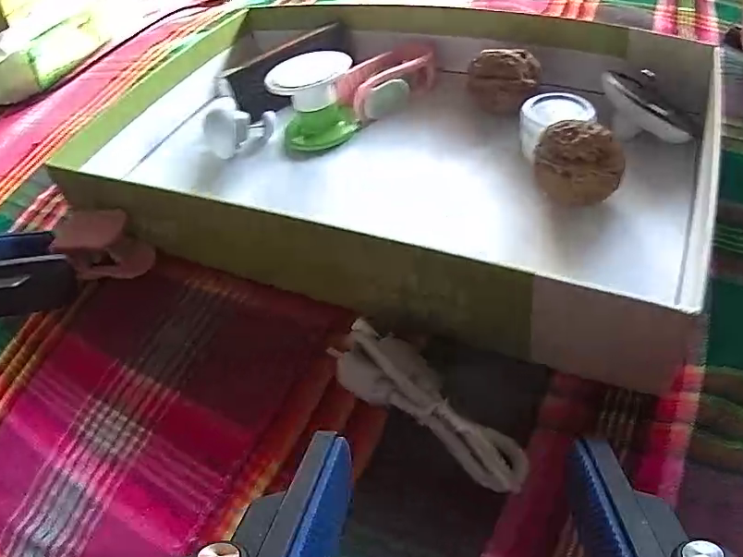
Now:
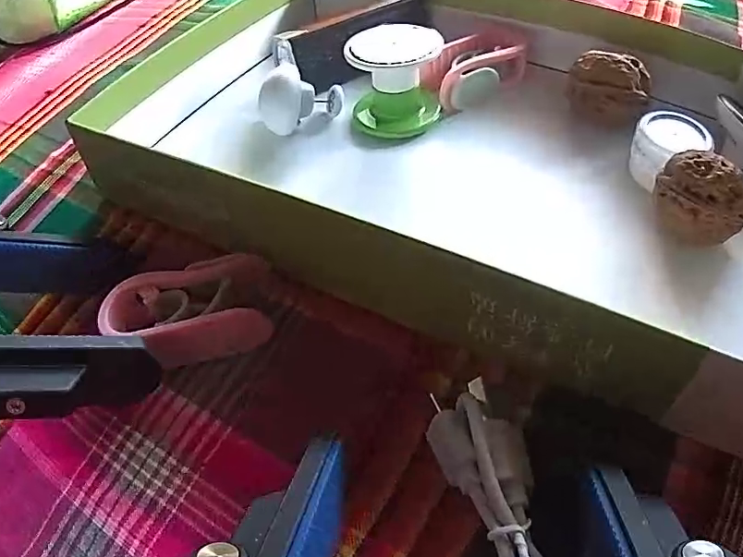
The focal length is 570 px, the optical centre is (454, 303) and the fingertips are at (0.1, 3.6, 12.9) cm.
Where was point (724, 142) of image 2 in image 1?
[612, 113]
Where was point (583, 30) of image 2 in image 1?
[486, 34]
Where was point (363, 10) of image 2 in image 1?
[289, 43]
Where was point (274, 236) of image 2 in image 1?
[217, 240]
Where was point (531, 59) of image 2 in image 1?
[440, 66]
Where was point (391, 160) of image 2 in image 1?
[315, 167]
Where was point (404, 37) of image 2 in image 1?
[315, 61]
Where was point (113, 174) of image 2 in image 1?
[87, 205]
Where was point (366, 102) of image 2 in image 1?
[295, 123]
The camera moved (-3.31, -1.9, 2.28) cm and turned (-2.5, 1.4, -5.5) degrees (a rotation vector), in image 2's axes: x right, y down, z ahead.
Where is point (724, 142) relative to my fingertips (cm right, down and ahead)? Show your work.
In image 1: (612, 113)
Lens distortion: too large to triangulate
Depth by eye: about 18.3 cm
Right of the camera: about 9.8 cm
Down from the camera: about -5.8 cm
Offset = (right, down, depth) - fingertips = (9.8, -5.8, 18.3) - (0.1, 3.6, 12.9) = (9.7, -9.4, 5.4) cm
Between the fingers? no
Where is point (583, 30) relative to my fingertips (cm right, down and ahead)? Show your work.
In image 1: (486, 34)
Lens distortion: too large to triangulate
Depth by eye: about 20.5 cm
Right of the camera: about 5.2 cm
Down from the camera: about -11.0 cm
Offset = (right, down, depth) - fingertips = (5.2, -11.0, 20.5) - (0.1, 3.6, 12.9) = (5.1, -14.6, 7.6) cm
Between the fingers? no
